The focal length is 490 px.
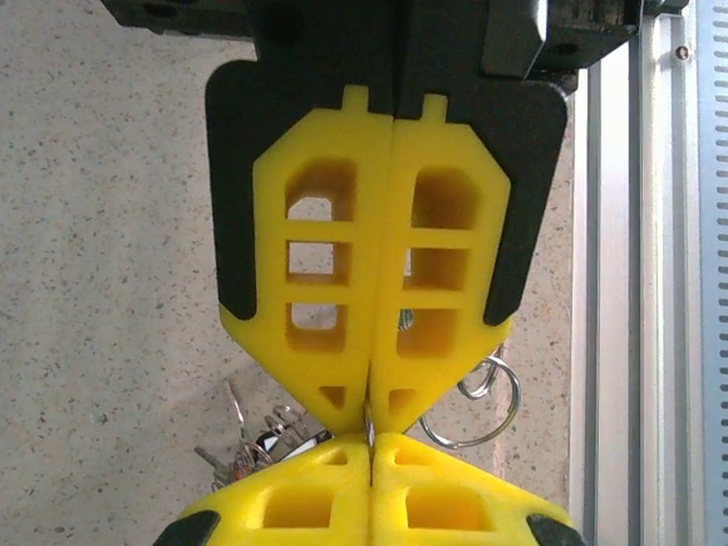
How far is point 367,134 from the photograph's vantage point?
0.071 metres

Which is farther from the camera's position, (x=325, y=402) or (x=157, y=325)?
(x=157, y=325)

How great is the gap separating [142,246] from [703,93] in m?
0.388

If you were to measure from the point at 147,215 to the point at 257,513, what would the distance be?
271 mm

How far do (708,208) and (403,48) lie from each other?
345 millimetres

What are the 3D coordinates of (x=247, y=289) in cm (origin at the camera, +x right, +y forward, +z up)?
(-1.9, 7.8, -0.3)

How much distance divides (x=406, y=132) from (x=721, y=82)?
37.9 centimetres

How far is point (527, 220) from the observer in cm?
7.8

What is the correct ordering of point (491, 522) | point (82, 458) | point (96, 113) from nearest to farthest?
point (491, 522)
point (82, 458)
point (96, 113)

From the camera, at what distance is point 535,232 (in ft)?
0.260

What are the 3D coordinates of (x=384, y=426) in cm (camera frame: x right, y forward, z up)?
(0.4, 9.0, -2.8)

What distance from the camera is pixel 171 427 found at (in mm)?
284

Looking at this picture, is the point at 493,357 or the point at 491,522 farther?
the point at 493,357

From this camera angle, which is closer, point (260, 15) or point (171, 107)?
point (260, 15)

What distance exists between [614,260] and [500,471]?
0.506 feet

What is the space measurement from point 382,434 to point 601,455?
0.272 metres

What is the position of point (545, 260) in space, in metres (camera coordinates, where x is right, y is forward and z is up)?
(0.117, 0.314, 0.008)

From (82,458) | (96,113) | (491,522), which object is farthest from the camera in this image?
(96,113)

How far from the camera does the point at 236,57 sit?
1.038 ft

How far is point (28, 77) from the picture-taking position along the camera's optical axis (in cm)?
30.4

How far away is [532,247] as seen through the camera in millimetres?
80

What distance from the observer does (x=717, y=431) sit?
1.012 feet

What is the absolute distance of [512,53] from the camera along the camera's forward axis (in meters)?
0.068
